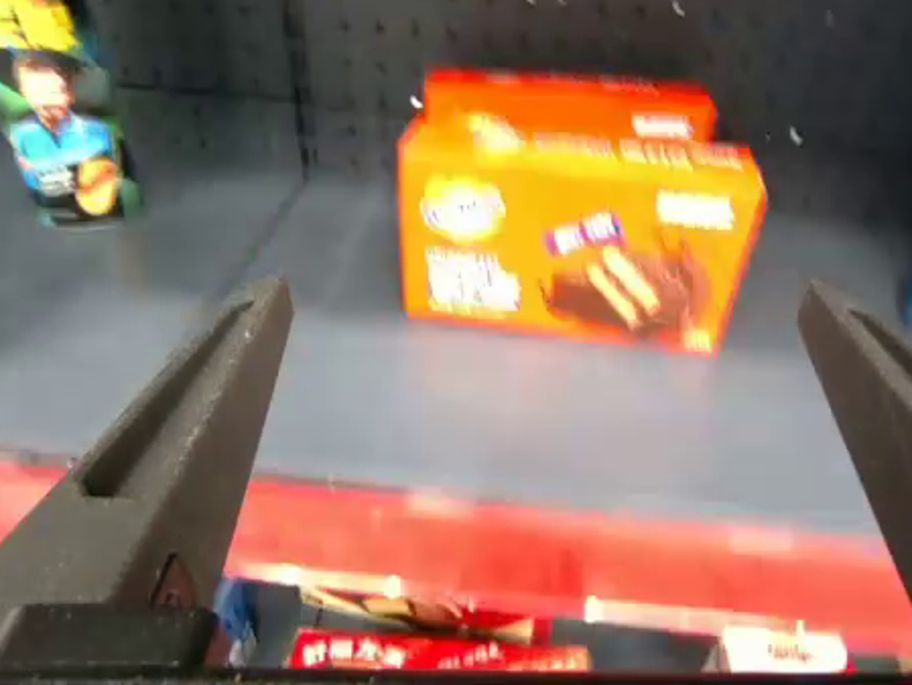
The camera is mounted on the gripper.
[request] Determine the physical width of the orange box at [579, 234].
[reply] 0.115 meters.
